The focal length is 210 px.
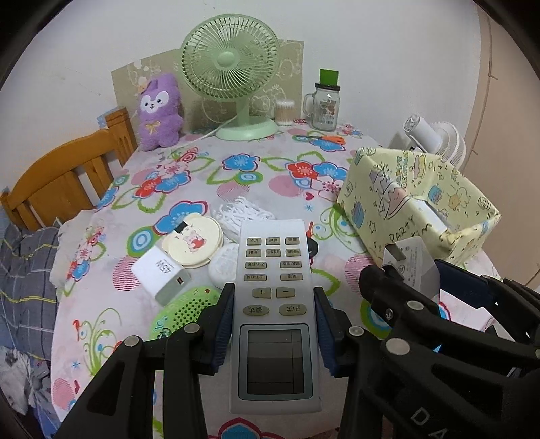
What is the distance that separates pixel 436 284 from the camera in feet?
0.336

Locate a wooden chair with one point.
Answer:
[64,178]

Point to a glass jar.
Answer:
[324, 101]

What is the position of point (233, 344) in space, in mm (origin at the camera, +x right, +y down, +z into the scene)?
(-19, 53, 90)

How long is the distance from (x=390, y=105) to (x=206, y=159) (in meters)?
0.752

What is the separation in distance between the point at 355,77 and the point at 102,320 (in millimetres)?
901

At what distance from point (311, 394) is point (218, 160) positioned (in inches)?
16.75

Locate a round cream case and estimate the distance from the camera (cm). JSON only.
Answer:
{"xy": [192, 241], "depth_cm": 24.0}

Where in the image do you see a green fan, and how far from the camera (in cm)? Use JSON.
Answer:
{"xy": [233, 80], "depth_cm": 33.6}

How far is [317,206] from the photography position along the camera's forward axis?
0.301 m

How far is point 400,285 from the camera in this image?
0.079 metres

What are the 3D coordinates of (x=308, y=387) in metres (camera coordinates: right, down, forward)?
(0.017, 0.070, 0.076)

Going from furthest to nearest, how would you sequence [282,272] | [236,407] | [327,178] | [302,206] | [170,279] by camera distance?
[327,178]
[302,206]
[170,279]
[282,272]
[236,407]

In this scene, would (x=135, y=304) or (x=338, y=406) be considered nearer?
(x=338, y=406)

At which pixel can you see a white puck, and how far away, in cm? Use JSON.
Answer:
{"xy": [223, 265], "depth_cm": 20.7}

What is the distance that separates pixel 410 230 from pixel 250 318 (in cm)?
15.5

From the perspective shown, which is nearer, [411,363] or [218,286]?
[411,363]

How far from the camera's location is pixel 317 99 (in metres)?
0.478

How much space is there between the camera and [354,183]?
240mm

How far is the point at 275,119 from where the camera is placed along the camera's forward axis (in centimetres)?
57.1

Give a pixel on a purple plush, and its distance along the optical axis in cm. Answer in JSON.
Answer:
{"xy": [158, 111], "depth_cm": 41.9}

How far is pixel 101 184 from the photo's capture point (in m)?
0.557

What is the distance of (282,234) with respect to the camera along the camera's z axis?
133mm
